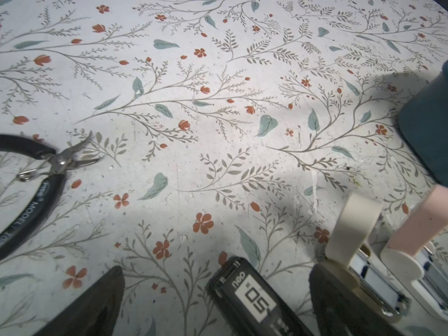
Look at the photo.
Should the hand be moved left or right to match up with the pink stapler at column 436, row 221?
right
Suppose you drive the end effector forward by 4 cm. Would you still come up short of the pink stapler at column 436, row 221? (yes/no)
no
